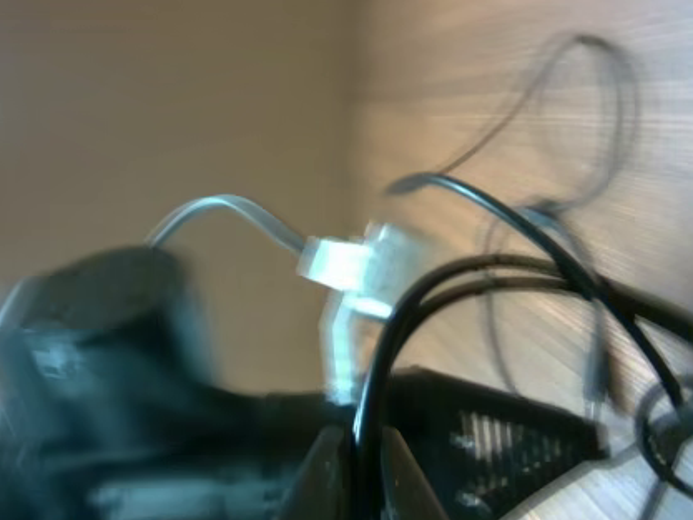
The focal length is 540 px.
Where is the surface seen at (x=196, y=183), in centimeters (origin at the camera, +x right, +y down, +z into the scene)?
(-21.3, -10.9, 77.7)

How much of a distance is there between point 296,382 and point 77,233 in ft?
1.361

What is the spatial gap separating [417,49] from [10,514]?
458 mm

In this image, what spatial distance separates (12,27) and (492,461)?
0.757m

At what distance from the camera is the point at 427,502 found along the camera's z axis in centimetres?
6.6

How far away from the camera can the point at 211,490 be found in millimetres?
203

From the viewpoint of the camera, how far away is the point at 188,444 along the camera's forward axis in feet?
0.667

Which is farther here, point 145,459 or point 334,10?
point 334,10

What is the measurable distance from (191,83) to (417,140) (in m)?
0.377

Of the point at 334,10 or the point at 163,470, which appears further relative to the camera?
the point at 334,10

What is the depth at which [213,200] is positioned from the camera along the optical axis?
30.79 inches

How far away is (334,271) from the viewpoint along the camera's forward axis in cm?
22.7

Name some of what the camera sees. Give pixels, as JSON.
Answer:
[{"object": "black strand", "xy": [369, 397]}]

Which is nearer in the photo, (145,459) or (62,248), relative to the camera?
(145,459)

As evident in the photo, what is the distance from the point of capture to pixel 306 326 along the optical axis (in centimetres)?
89.5

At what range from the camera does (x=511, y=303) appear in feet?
1.211

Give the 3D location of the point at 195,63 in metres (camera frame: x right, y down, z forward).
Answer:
(-0.203, -0.265, 0.729)

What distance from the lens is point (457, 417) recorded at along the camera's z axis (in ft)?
0.651
